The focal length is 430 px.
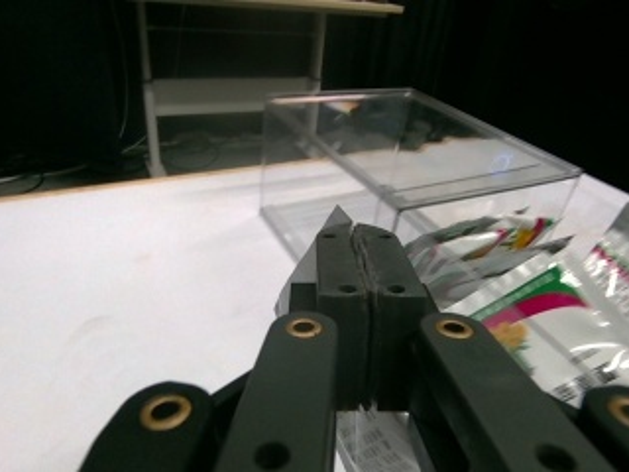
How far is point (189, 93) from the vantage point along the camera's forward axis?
5.543 feet

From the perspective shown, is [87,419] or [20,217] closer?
[87,419]

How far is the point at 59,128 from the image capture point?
149.1 cm

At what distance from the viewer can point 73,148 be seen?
1.532 m

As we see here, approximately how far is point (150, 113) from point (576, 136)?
1432mm

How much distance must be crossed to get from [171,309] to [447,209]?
191 millimetres

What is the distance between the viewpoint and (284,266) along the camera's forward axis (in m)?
0.345

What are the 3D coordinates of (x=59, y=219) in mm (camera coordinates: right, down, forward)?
(-220, -14, 365)

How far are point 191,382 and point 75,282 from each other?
0.415 ft

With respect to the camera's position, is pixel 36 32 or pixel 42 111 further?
pixel 42 111

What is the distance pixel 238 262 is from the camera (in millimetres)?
342

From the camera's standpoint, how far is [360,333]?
80 millimetres

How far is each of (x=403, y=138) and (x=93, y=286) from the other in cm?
31.0

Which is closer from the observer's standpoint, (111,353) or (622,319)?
(622,319)

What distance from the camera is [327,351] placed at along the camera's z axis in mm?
65

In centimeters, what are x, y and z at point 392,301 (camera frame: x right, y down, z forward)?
(1.4, 1.2, 7.9)

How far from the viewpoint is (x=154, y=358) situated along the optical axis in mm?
257

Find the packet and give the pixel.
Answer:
(376, 433)
